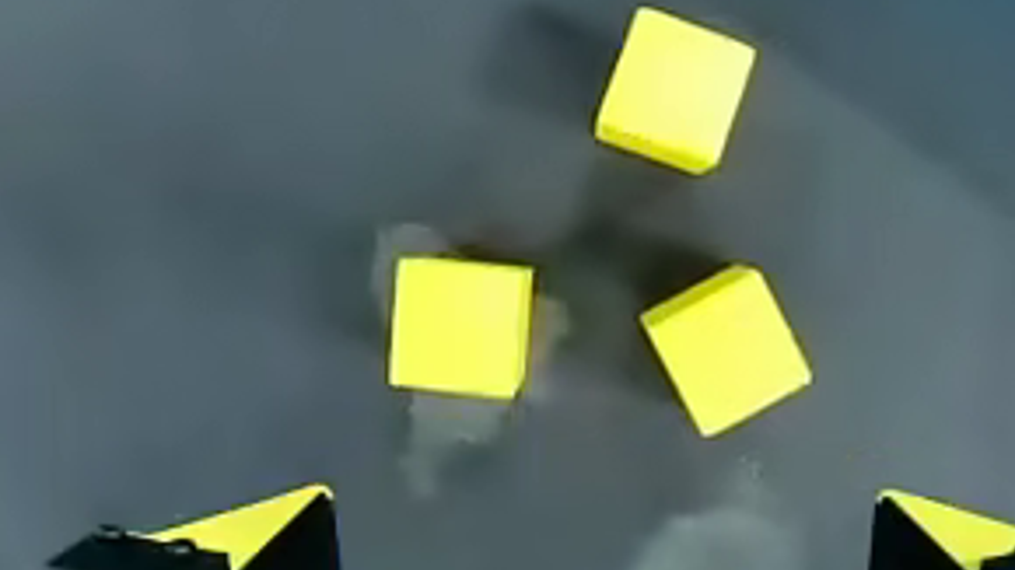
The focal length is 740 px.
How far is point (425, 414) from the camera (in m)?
0.197
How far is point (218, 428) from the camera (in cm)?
19.5
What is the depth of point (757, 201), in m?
0.200
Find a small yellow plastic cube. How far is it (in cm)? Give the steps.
Pixel: (463, 312)
Edge pixels: (395, 323), (531, 332)
Size in the image = √((531 - 395)² + (332 - 323)²) = 136 px
True size ≈ 3.2 cm
Depth = focal length · true size / size in the image = 740 · 3.2 / 136 = 17.4 cm
